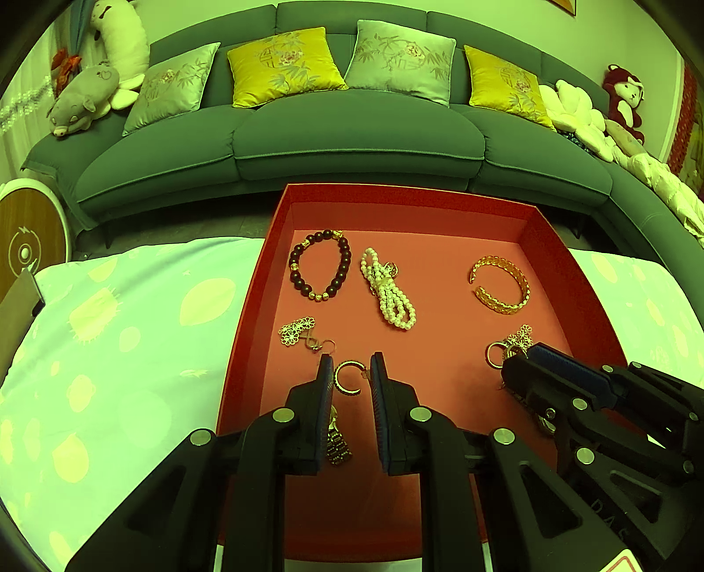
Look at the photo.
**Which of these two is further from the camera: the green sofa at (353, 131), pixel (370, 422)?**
The green sofa at (353, 131).

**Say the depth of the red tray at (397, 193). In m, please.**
0.215m.

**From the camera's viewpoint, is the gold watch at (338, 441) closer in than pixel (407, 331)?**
Yes.

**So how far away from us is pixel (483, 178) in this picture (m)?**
0.708m.

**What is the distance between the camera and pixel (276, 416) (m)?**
0.077m.

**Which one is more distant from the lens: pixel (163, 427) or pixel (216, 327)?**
Pixel (216, 327).

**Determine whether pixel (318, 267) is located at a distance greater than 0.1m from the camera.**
Yes.

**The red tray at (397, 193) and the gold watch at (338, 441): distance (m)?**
0.189m.

